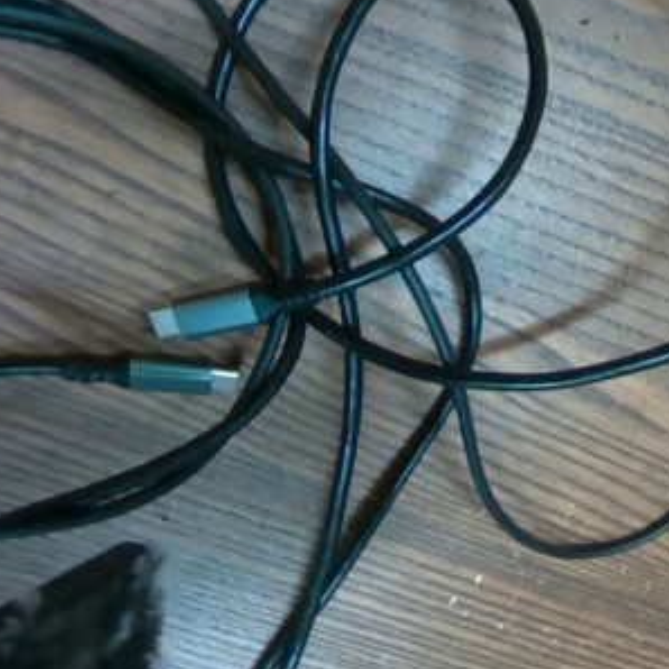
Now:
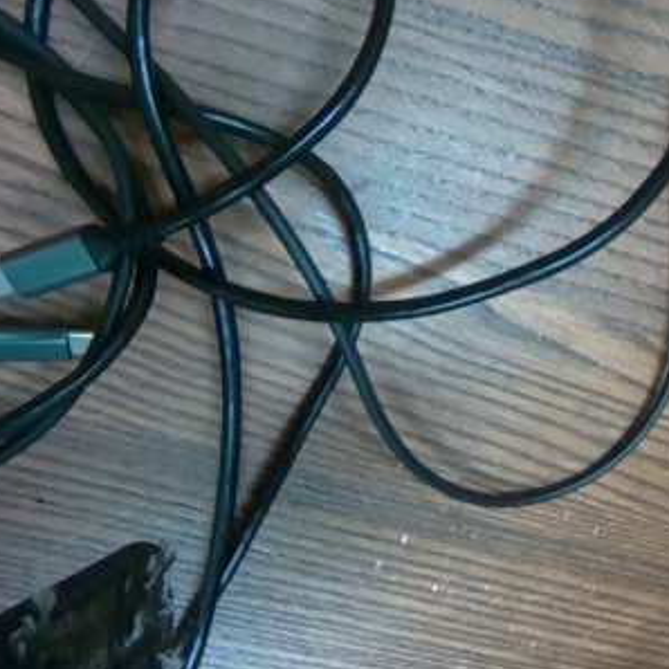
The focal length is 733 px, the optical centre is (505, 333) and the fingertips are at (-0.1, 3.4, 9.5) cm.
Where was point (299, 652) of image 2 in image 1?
out of view
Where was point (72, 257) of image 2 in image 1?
[238, 308]
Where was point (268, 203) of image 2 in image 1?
[413, 275]
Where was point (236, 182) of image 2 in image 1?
[391, 257]
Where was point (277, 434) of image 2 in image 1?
[378, 474]
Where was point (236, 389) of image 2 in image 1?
[354, 434]
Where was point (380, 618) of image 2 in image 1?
[448, 650]
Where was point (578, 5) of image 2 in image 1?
out of view
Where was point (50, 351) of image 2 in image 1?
[194, 385]
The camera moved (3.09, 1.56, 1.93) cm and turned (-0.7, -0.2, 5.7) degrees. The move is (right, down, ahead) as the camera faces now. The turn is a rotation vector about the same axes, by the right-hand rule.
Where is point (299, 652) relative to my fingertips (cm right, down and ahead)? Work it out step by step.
Same point in image 1: out of view, so can't triangulate
Depth ≈ 21.7 cm
Right of the camera = (x - centre x) * depth / focal length = (299 - 505) * 21.7 / 733 = -6.1 cm
Down from the camera = (y - centre y) * depth / focal length = (652 - 333) * 21.7 / 733 = 9.4 cm
From the fingertips = (right, down, depth) - fingertips = (-6.1, 9.4, 21.7) - (-0.1, 3.4, 9.5) = (-6.0, 6.0, 12.2) cm
Between the fingers? no
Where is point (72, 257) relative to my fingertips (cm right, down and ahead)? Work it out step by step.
Same point in image 1: (238, 308)
Lens distortion: small
With the camera's turn undone = (238, 308) rotated by (0.7, 0.2, -5.7) degrees = (239, 326)
Shift in x = 239 - 72 = 167 px
Pixels from centre = 239 - 505 = -266 px
Depth = (focal length * move right - pixels from centre * move ahead) / shift = (733 * 3.09 - (-266) * 1.93) / 167 = (2264.97 - (-513.38)) / 167 = 2778.35 / 167 = 16.6 cm
Right of the camera = (x - centre x) * depth / focal length = (72 - 505) * 16.6 / 733 = -9.8 cm
Down from the camera = (y - centre y) * depth / focal length = (257 - 333) * 16.6 / 733 = -1.7 cm
From the fingertips = (right, down, depth) - fingertips = (-9.8, -1.7, 16.6) - (-0.1, 3.4, 9.5) = (-9.7, -5.1, 7.1) cm
Between the fingers? no
